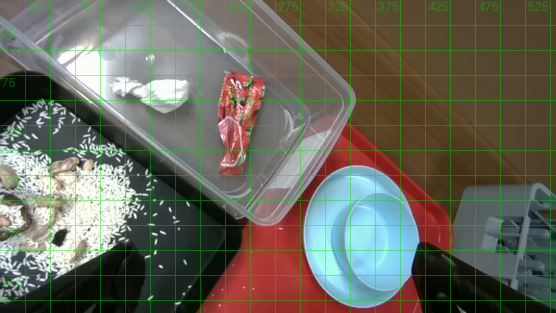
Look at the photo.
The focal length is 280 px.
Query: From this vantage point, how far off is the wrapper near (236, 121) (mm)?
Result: Approximately 347 millimetres.
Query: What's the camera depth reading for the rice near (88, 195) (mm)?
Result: Approximately 285 millimetres.
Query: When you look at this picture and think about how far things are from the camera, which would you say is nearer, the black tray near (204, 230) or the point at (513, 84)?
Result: The black tray near (204, 230).
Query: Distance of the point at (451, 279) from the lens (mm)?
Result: Approximately 74 millimetres.
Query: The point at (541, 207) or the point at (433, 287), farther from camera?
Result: The point at (541, 207).
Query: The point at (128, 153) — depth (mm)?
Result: Approximately 307 millimetres.
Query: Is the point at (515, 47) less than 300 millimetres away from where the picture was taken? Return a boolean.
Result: False
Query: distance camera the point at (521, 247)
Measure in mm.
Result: Approximately 376 millimetres.
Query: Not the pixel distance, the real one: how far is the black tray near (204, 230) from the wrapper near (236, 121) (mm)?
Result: Approximately 135 millimetres.
